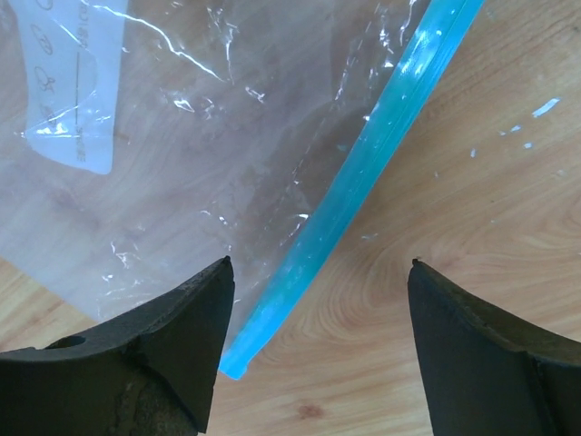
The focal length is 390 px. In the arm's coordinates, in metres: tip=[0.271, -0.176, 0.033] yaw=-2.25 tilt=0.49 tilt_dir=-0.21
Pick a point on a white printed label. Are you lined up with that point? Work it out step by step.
White printed label: at (70, 29)
Spot straight below the gripper: (326, 255)
Gap right in the image ≈ -0.105 m
Gap up in the image ≈ 0.080 m
Image right, in the arm's axes = (cos(yaw), sin(yaw)) = (cos(-2.25), sin(-2.25)) = (-0.628, -0.778)
Image up, in the arm's axes = (-sin(yaw), cos(yaw)) = (0.778, -0.628)
Move = gap right × image right + gap up × image up = -0.105 × (-0.628, -0.778) + 0.080 × (0.778, -0.628) = (0.128, 0.031) m
Goal = tip + move = (0.271, -0.176) + (0.128, 0.031) = (0.399, -0.145) m
Distance to move = √(0.128² + 0.031²) = 0.132 m
Lined up (within 0.02 m)? 0.132 ≥ 0.02, so no
